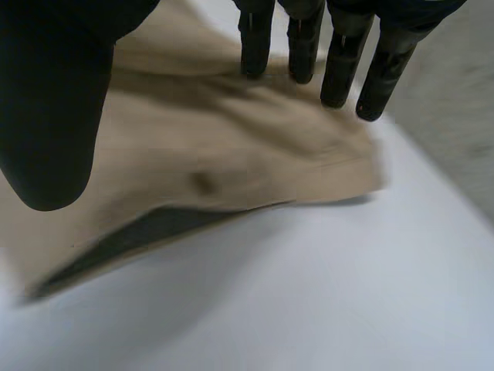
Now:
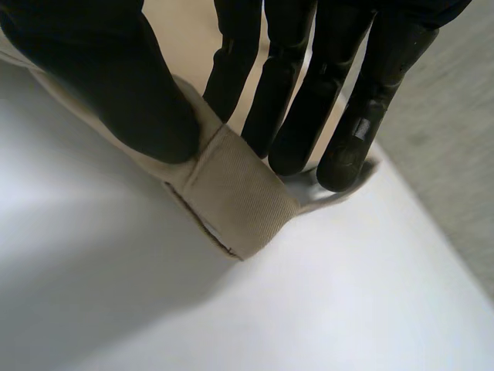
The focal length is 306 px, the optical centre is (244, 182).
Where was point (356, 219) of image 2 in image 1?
[419, 275]
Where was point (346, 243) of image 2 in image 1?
[413, 315]
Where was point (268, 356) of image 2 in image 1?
out of view
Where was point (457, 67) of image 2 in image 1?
out of view
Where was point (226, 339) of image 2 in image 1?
out of view
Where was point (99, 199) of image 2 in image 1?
[125, 360]
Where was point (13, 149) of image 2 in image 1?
[22, 324]
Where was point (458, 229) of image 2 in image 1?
out of view
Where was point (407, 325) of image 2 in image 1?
out of view
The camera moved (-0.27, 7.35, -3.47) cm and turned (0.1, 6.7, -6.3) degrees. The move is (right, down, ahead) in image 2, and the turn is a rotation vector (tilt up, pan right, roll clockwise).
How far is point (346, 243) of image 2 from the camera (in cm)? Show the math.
Same point in image 1: (413, 315)
Lens distortion: small
With the camera's turn undone = (413, 315) rotated by (-0.1, -6.7, 6.3) degrees = (355, 324)
Disparity in y = 324 − 243 = 81 px
Pixels from centre = 324 − 182 = 142 px
Depth = (focal length × move down − pixels from centre × move ahead) ÷ disparity = (306 × 7.35 − 142 × (-3.47)) ÷ 81 = (2249.1 − (-492.74)) ÷ 81 = 2741.84 ÷ 81 = 33.8 cm
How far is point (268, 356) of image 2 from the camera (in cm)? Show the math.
Same point in image 1: out of view, so can't triangulate
Depth by eye ≈ 19.1 cm
